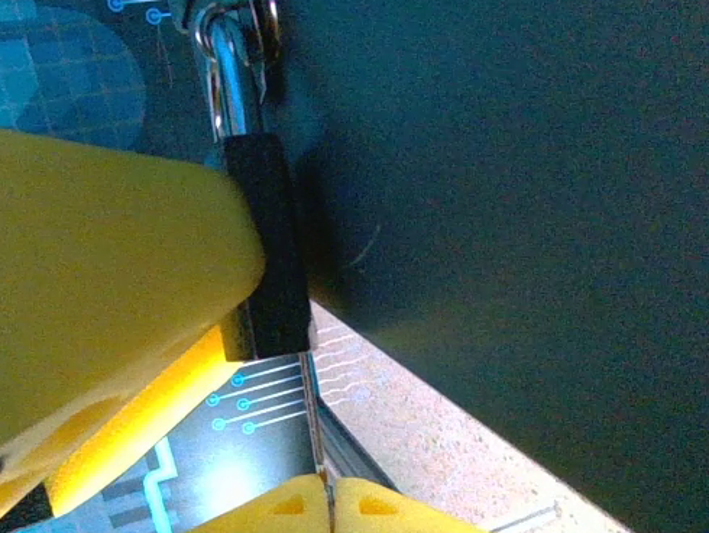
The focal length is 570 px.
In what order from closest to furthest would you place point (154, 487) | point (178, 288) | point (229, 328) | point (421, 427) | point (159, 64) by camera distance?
point (178, 288)
point (229, 328)
point (421, 427)
point (159, 64)
point (154, 487)

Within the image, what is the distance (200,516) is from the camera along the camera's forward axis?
0.777 m

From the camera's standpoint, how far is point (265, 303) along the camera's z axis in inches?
3.23

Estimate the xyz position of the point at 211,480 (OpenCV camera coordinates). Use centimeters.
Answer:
(-20.1, 30.2, 77.5)

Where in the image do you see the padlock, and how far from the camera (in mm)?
[281, 248], 80 mm

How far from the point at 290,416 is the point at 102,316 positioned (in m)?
0.778

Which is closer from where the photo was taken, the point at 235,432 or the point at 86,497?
the point at 86,497

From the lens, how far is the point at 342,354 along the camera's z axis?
56.6cm

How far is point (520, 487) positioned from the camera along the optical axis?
292 mm

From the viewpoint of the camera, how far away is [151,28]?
0.670 meters

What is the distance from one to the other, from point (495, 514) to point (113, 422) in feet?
0.940

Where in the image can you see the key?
(314, 429)

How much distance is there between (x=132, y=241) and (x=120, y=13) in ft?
2.317

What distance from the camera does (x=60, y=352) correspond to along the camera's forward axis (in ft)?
0.169

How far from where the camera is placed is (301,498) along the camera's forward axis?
80 mm

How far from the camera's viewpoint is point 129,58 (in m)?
0.666

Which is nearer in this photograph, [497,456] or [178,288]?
[178,288]

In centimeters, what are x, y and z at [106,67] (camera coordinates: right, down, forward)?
(-29.1, -23.3, 65.8)

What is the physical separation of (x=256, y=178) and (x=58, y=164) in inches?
1.10
